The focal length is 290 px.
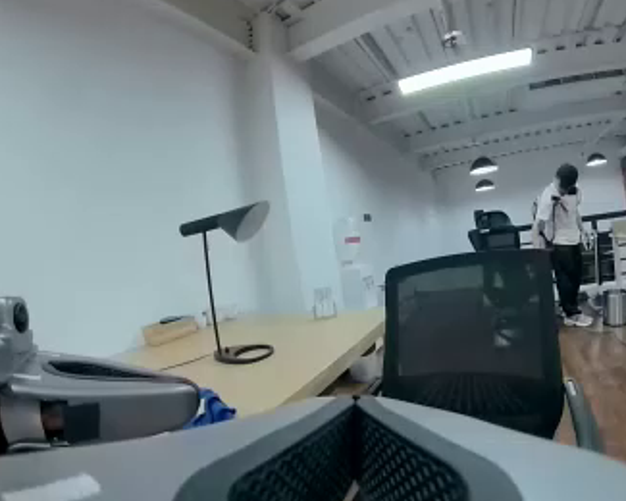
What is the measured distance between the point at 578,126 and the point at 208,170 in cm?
551.2

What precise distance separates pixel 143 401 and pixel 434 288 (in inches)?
31.51

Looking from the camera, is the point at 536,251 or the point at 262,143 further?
the point at 262,143

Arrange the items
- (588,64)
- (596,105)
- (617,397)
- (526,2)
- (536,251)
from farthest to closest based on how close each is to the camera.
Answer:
(596,105) → (588,64) → (526,2) → (617,397) → (536,251)

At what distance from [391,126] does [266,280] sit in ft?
11.976

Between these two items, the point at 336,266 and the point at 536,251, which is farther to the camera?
the point at 336,266

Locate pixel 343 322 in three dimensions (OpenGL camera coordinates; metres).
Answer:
(0.120, -0.292, -1.151)

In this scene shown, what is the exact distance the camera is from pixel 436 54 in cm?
268.9

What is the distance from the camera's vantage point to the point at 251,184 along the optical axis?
2036 millimetres

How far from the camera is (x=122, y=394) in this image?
0.424ft

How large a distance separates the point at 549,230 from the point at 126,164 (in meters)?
3.207

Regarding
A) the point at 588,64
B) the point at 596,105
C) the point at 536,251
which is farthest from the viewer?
the point at 596,105

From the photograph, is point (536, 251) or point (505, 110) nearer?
point (536, 251)

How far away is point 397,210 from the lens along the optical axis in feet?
14.213

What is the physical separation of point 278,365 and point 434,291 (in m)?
0.503

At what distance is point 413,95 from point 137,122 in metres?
3.264

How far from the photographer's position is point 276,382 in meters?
0.692

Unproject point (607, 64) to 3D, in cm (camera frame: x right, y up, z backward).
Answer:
(330.5, 224.6, -200.2)

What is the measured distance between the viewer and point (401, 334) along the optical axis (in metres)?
0.810

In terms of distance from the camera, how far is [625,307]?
1642 mm

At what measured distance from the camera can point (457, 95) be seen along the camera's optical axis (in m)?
3.110

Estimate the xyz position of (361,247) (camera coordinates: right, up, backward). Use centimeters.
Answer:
(47.2, 3.0, -285.1)

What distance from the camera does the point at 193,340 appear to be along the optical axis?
4.127 feet
